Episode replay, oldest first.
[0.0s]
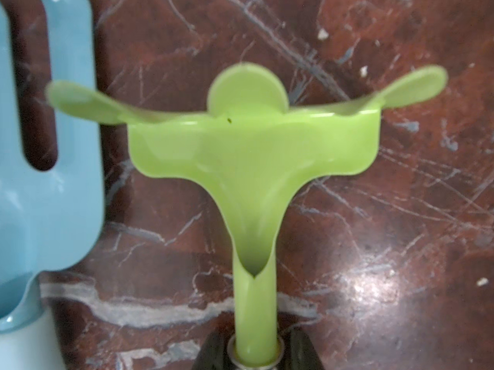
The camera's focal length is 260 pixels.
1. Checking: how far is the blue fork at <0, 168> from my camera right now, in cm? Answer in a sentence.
Relative to the camera, the blue fork at <0, 168> sits at a depth of 8.2 centimeters.
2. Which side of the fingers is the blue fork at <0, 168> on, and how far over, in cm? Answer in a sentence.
The side-to-side move that centers the gripper on the blue fork at <0, 168> is 8.1 centimeters to the left.
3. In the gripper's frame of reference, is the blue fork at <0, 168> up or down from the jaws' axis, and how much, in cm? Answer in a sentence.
The gripper's vertical error to the blue fork at <0, 168>, expressed in its own frame, is 5.9 centimeters up.
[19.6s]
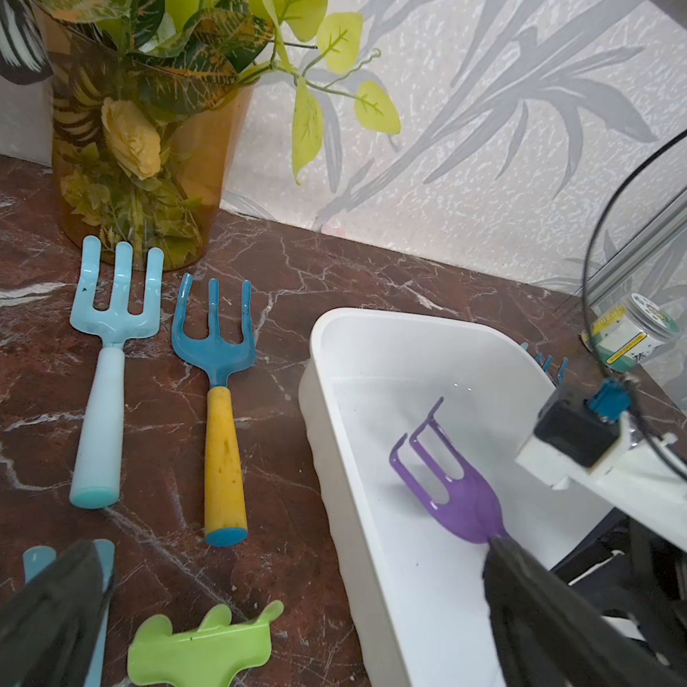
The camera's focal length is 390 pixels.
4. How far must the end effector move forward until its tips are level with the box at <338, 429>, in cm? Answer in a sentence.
The gripper's remaining advance to be level with the box at <338, 429> is 12.7 centimeters.
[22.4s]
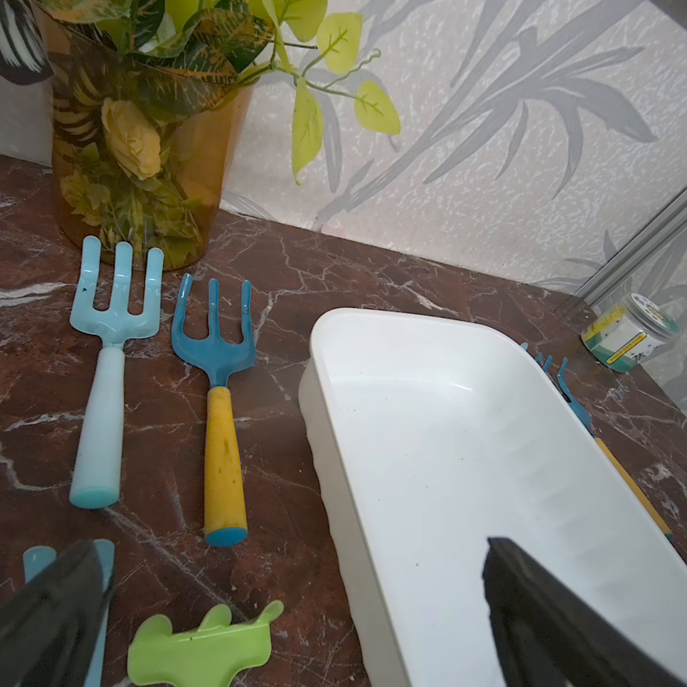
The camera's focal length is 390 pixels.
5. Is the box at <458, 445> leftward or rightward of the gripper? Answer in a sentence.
The side of the gripper that the box at <458, 445> is on is the right.
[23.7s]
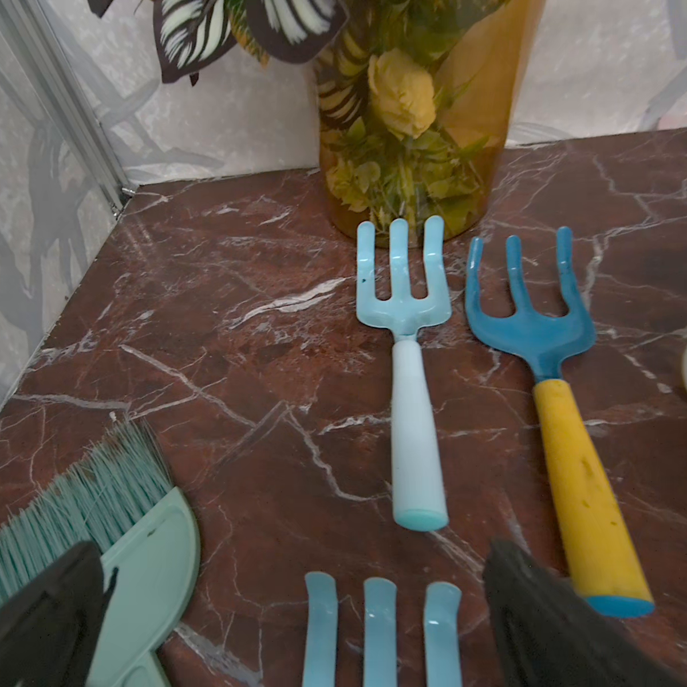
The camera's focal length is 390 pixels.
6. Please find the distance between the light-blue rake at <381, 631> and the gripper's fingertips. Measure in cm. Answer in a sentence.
Distance from the claw tips to the light-blue rake at <381, 631> is estimated at 11.3 centimeters.
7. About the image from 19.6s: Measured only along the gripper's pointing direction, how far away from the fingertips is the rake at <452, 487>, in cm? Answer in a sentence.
The along-axis distance from the fingertips to the rake at <452, 487> works out to 17.2 centimeters.
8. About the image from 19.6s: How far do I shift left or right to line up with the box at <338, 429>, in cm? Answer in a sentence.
The left/right gap between the gripper fingers and the box at <338, 429> measures 2.9 centimeters to the right.
